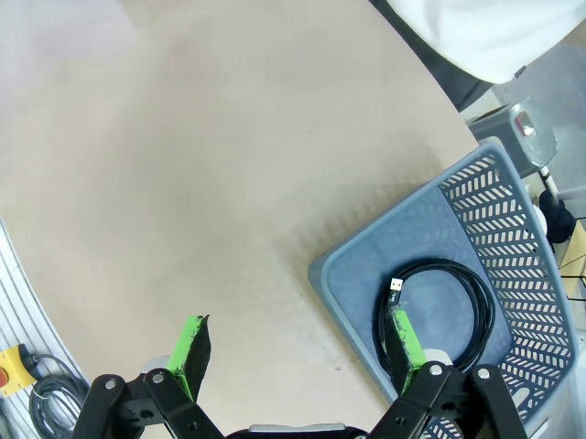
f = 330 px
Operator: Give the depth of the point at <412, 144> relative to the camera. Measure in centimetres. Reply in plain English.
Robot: The distance between the lens and the point at <412, 144> is 39.5 cm.
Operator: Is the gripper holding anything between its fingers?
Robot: No, the gripper is open with nothing held between its fingers.
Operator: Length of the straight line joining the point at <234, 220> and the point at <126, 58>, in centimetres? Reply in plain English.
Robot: The estimated distance from the point at <126, 58> to the point at <234, 220> is 25.9 cm.
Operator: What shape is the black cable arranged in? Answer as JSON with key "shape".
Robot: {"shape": "round coil"}
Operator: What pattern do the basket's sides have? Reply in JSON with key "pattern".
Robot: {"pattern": "rows of slotted holes"}
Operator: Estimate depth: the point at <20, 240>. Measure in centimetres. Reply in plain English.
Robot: Looking through the camera, the point at <20, 240> is about 31.6 cm away.
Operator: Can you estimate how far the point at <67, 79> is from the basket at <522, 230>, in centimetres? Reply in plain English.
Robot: In the real scene, the basket at <522, 230> and the point at <67, 79> are separated by 58.4 cm, point to point.
